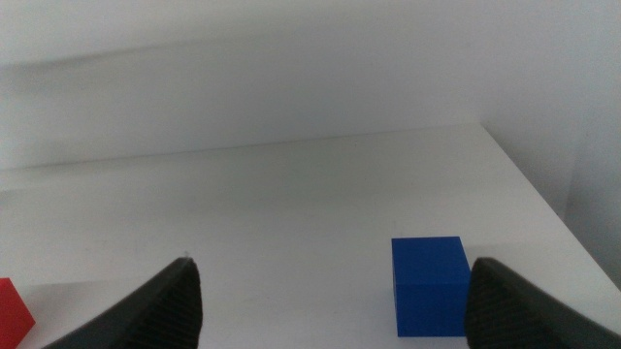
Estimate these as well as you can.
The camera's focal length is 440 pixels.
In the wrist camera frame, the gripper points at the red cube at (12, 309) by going down.
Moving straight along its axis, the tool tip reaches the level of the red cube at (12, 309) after 18.4 cm.
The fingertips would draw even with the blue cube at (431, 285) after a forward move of 14.5 cm.
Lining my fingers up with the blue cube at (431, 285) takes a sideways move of 7.2 cm right.
